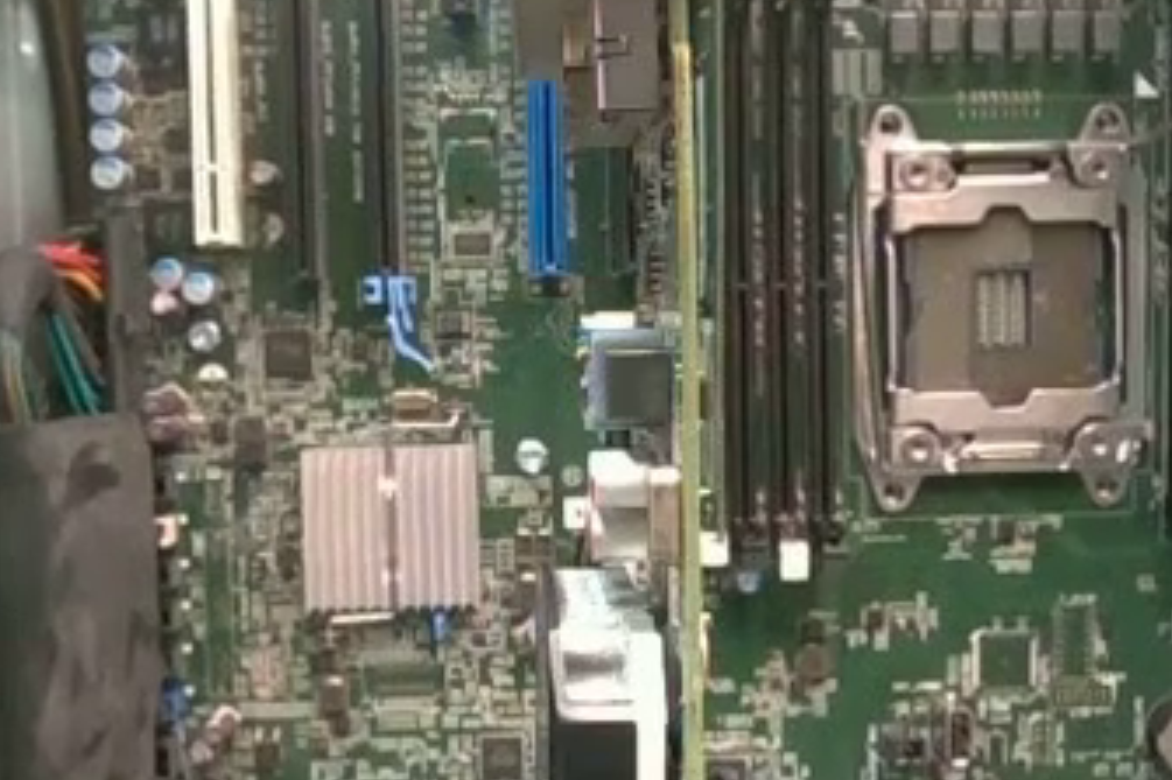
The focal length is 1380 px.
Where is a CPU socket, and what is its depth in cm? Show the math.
Position in the image: (1002, 250)
Edges: (997, 146), (1003, 472)
Size in pixels = √((1003 − 997)² + (472 − 146)²) = 326 px
Real size ≈ 8.3 cm
Depth = focal length × real size ÷ size in pixels = 1380 × 8.3 ÷ 326 = 35.1 cm
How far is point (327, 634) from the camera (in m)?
0.352
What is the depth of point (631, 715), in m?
0.126
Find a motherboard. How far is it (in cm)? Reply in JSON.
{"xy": [1019, 134], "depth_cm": 35.0}
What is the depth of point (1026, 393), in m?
0.352
